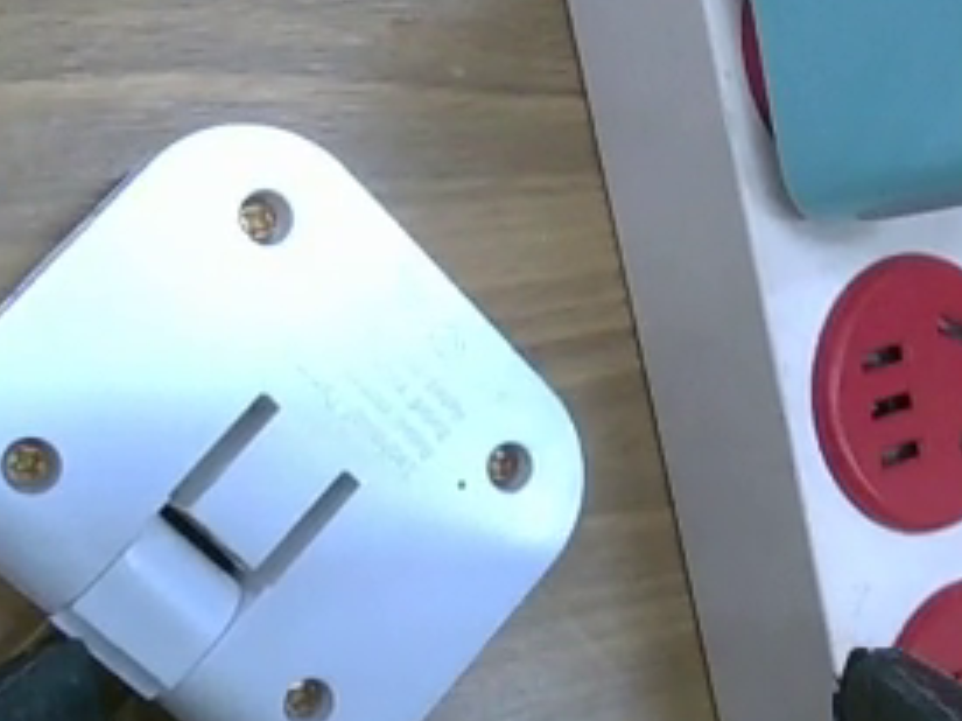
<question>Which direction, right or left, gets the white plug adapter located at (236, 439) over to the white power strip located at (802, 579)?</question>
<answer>right</answer>
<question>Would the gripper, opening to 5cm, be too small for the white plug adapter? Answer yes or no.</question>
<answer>yes</answer>
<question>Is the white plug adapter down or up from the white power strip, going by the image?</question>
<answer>up</answer>
